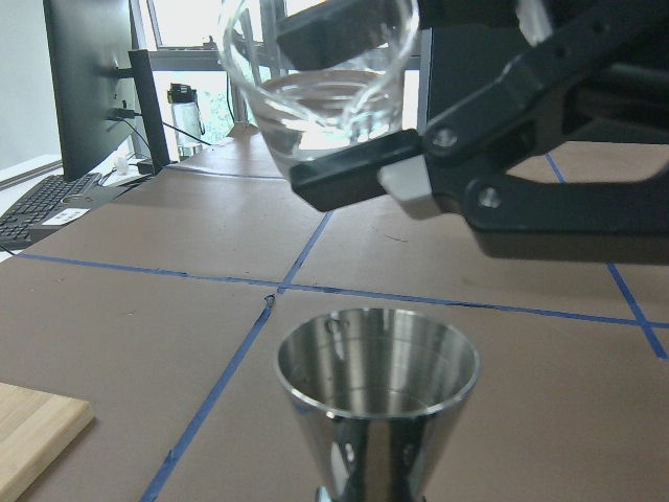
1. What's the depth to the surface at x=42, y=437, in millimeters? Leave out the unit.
363
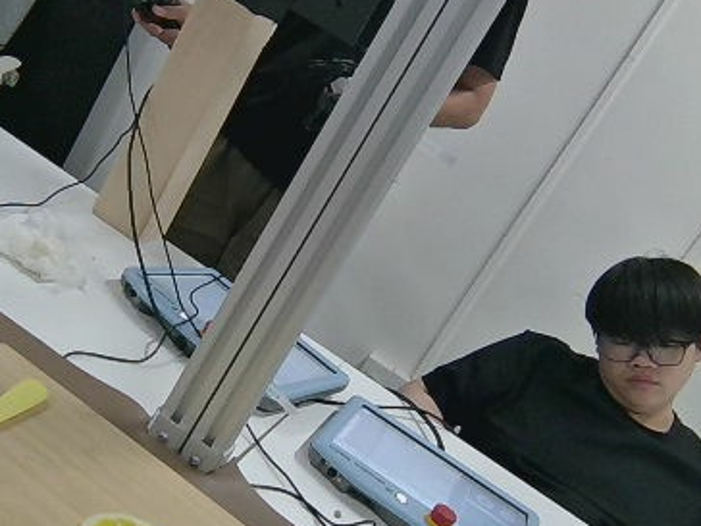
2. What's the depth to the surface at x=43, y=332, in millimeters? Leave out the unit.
985
